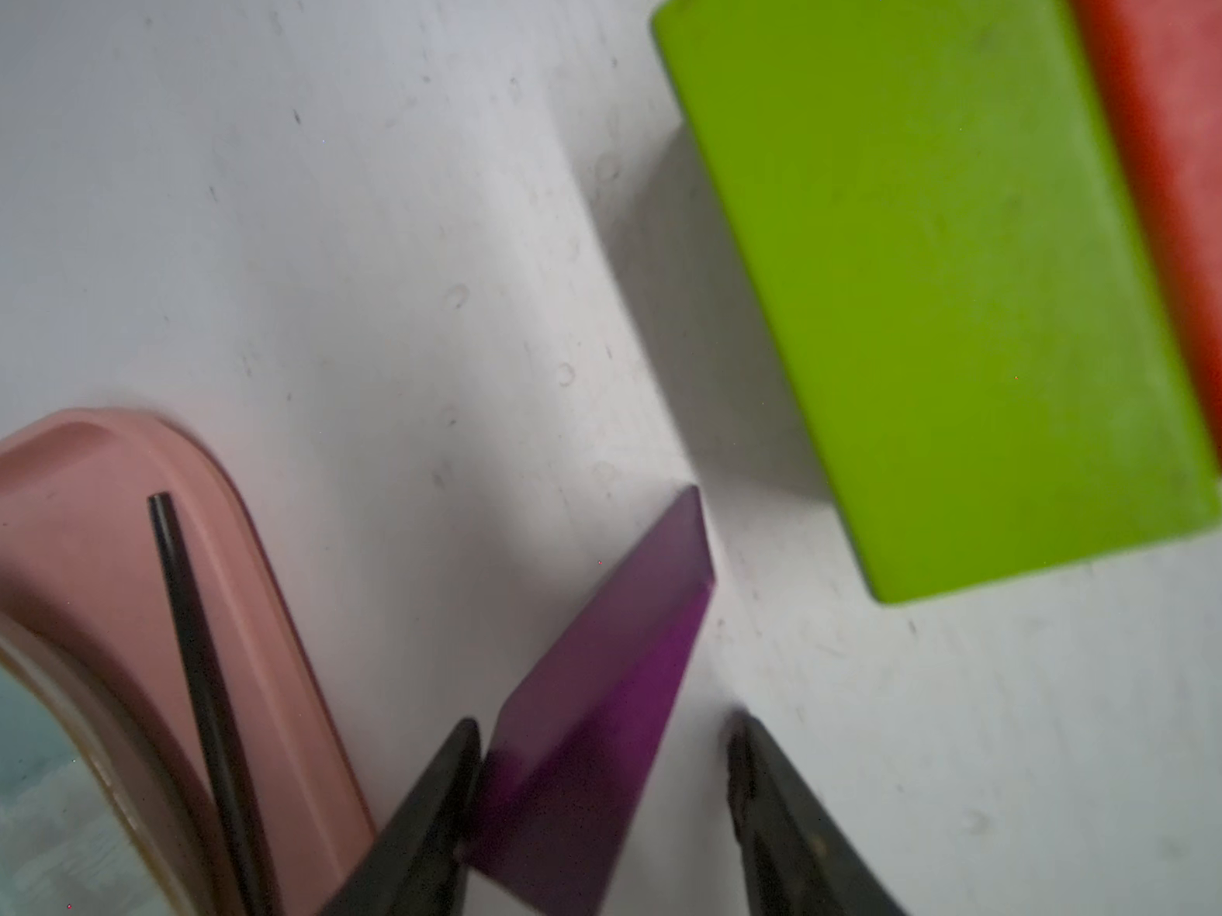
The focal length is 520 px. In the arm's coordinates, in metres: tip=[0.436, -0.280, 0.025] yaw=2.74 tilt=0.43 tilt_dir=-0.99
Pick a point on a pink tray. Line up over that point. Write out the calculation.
Pink tray: pixel (26, 526)
Spot straight below the gripper: (605, 736)
Offset right in the image ≈ -0.182 m
Offset up in the image ≈ 0.014 m
Image right, in the arm's axes = (cos(yaw), sin(yaw)) = (cos(2.74), sin(2.74)) = (-0.920, 0.391)
Image up, in the arm's axes = (-sin(yaw), cos(yaw)) = (-0.391, -0.920)
Move = offset right × image right + offset up × image up = -0.182 × (-0.920, 0.391) + 0.014 × (-0.391, -0.920) = (0.162, -0.084) m
Goal = tip + move = (0.436, -0.280) + (0.162, -0.084) = (0.598, -0.364) m
Distance to move = √(0.162² + (-0.084)²) = 0.182 m
Lined up to begin with (within 0.02 m)? 0.182 ≥ 0.02, so no
